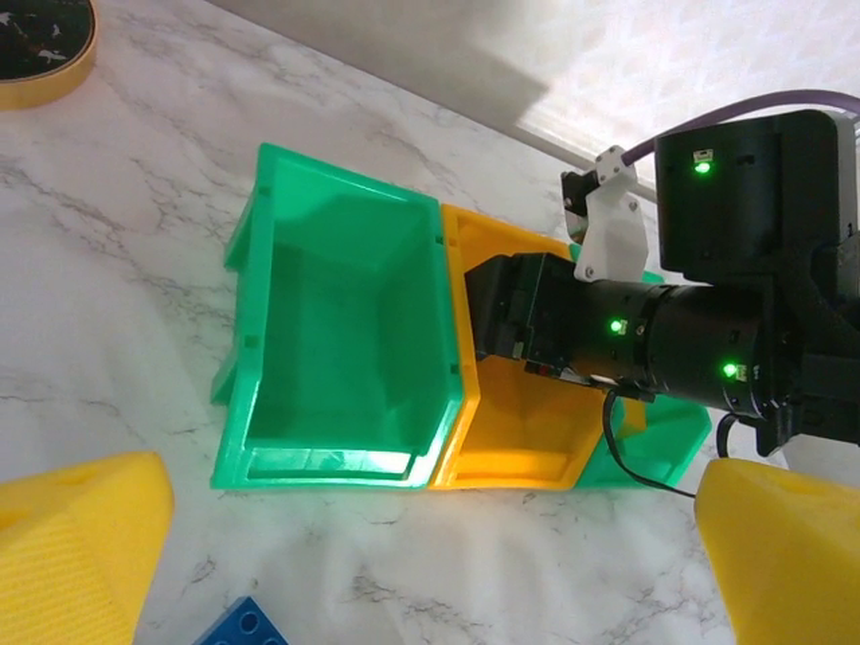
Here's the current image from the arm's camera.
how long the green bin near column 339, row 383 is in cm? 18.3cm
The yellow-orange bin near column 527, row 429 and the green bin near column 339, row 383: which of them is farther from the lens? the yellow-orange bin
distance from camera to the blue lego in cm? 24.2cm
